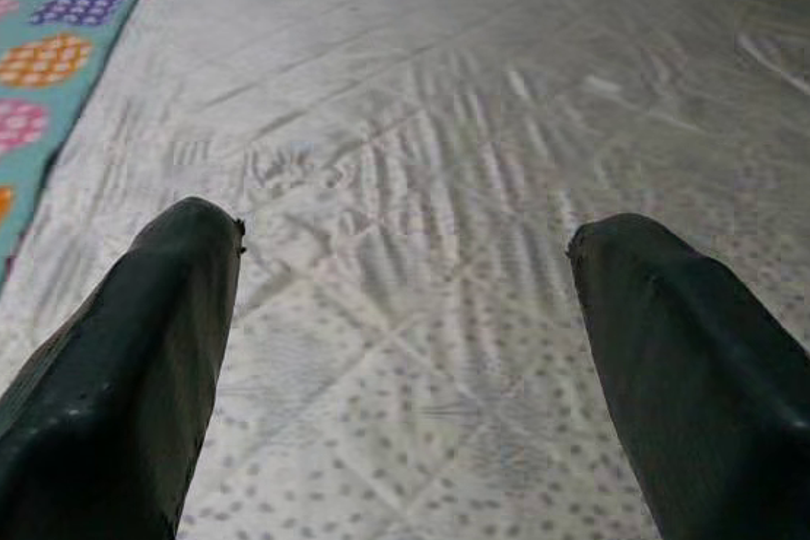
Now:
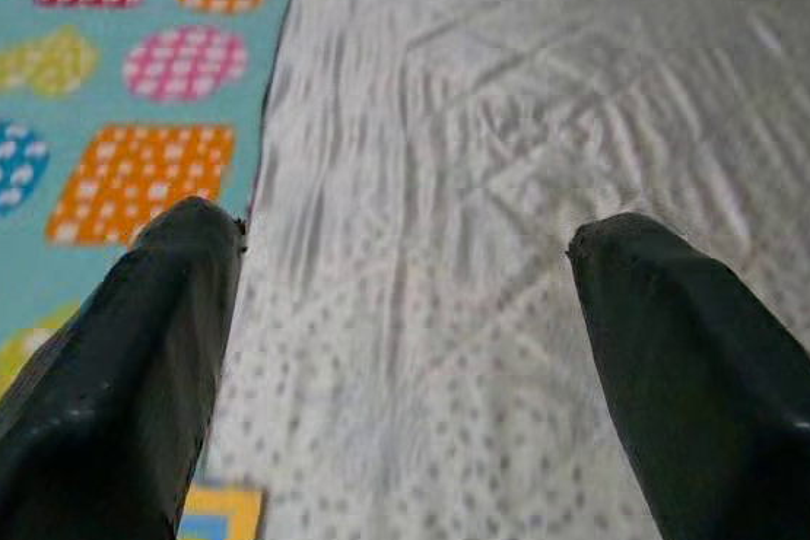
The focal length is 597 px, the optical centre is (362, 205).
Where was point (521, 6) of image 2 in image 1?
[311, 68]
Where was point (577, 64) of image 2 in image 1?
[347, 115]
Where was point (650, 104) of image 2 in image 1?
[402, 146]
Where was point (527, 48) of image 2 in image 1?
[307, 104]
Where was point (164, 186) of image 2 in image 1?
out of view
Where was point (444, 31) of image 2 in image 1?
[235, 92]
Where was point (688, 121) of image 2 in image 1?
[431, 159]
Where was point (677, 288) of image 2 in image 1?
on the gripper
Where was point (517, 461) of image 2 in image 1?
[201, 461]
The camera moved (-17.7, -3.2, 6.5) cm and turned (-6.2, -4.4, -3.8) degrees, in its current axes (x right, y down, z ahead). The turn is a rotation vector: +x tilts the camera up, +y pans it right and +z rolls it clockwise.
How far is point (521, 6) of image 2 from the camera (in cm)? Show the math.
Match in image 1: (311, 68)
Lens distortion: small
Without the rotation = (311, 68) rotated by (6.2, 4.4, 3.8) degrees = (368, -3)
Parallax in x = 368 - 521 = -153 px
Pixels from centre = 368 - 362 = 6 px
Depth = (focal length · move right - pixels from centre · move ahead) / parallax = (597 · (-17.7) - 6 · 6.5) / (-153) = (-10566.9 - 39) / (-153) = -10605.9 / (-153) = 69.3 cm
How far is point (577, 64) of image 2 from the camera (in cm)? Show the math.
Match in image 1: (347, 115)
Lens distortion: small
Without the rotation = (347, 115) rotated by (6.2, 4.4, 3.8) degrees = (401, 48)
Parallax in x = 401 - 577 = -176 px
Pixels from centre = 401 - 362 = 39 px
Depth = (focal length · move right - pixels from centre · move ahead) / parallax = (597 · (-17.7) - 39 · 6.5) / (-176) = (-10566.9 - 253.5) / (-176) = -10820.4 / (-176) = 61.5 cm
